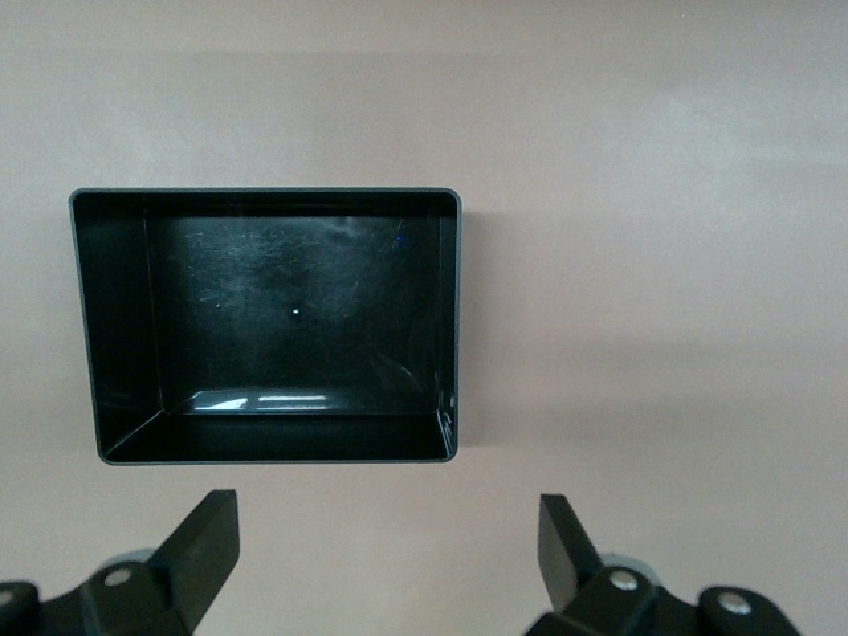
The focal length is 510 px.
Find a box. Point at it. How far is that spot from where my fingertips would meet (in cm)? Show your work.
Where the fingertips would meet: pixel (393, 506), depth ≈ 16.4 cm
Box: pixel (269, 325), depth ≈ 53.6 cm
Ahead = object depth - fingertip depth = 53.6 - 16.4 = 37.2 cm
Right of the fingertips ≈ -15.4 cm
Down from the fingertips ≈ -5.4 cm
Total distance = √(ahead² + right² + down²) = √(37.2² + (-15.4)² + (-5.4)²) = 40.6 cm
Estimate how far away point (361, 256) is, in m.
0.527
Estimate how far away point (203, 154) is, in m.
0.507
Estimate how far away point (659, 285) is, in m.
0.543
